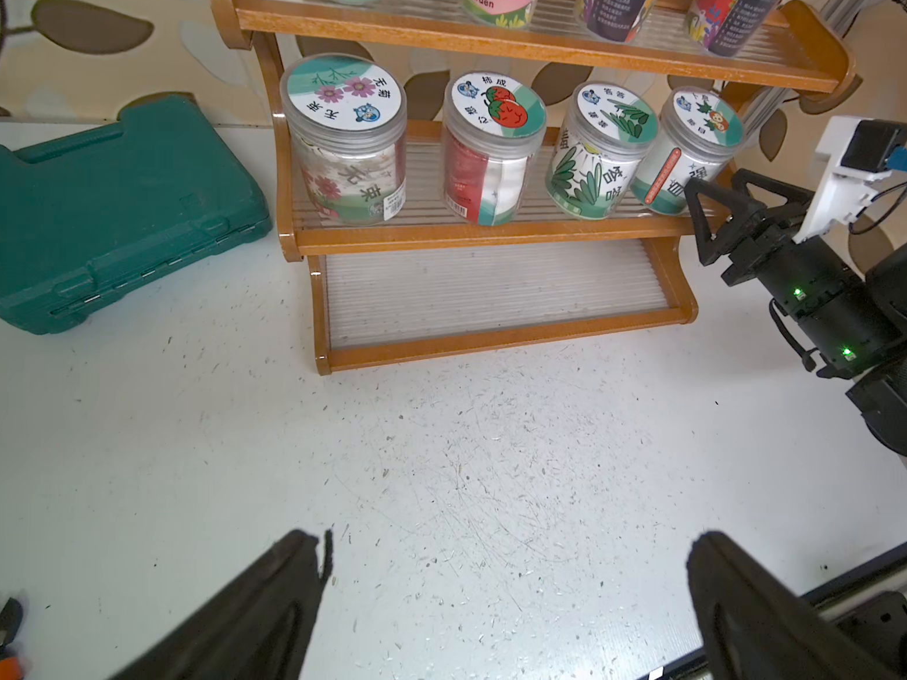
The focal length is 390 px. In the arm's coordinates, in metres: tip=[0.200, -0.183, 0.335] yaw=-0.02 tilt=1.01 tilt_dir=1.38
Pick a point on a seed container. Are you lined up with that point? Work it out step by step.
Seed container: pixel (688, 157)
Going straight down, the gripper lands at: (418, 561)
Offset right in the image ≈ 0.207 m
Offset up in the image ≈ 0.319 m
Image right, in the arm's axes = (cos(yaw), sin(yaw)) = (cos(-0.02), sin(-0.02)) = (1.000, -0.020)
Image up, in the arm's axes = (-sin(yaw), cos(yaw)) = (0.020, 1.000)
Move = offset right × image right + offset up × image up = 0.207 × (1.000, -0.020) + 0.319 × (0.020, 1.000) = (0.213, 0.315) m
Target = tip + move = (0.200, -0.183) + (0.213, 0.315) = (0.413, 0.132) m
Length of the move = √(0.213² + 0.315²) = 0.380 m
Lined up (within 0.02 m)? 0.380 ≥ 0.02, so no
